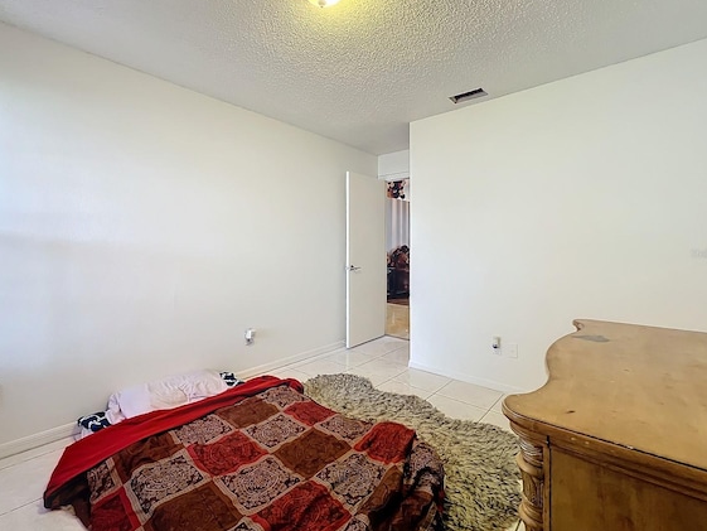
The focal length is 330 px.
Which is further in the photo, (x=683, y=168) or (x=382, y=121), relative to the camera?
(x=382, y=121)

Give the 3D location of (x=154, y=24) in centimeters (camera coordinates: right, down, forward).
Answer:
(-113, -137, 174)

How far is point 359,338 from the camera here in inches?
159

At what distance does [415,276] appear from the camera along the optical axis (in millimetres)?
3275

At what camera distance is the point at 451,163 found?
3.02 metres

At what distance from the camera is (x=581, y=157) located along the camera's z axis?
243cm

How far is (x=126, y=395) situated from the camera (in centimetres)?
212

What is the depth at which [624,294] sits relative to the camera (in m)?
2.33

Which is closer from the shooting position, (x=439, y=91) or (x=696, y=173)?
(x=696, y=173)

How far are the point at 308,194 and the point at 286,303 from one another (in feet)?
3.89

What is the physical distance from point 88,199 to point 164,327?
103 cm

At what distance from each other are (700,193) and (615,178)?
0.42m

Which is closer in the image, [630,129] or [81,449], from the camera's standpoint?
[81,449]

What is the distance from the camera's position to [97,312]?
2.10 meters

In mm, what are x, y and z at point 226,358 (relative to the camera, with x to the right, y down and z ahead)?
(-1125, 806, 2832)

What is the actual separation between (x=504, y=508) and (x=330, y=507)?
31.3 inches

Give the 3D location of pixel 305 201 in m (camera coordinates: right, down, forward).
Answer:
(-0.53, -0.71, 3.49)

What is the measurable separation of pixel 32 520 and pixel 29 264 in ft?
4.32

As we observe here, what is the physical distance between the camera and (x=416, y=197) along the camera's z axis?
323 cm

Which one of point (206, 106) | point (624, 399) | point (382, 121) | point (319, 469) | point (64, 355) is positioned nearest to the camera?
point (624, 399)

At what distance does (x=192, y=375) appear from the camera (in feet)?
8.24

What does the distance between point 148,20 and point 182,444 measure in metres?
2.30

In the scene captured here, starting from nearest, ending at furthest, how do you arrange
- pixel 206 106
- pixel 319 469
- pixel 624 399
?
pixel 624 399 → pixel 319 469 → pixel 206 106
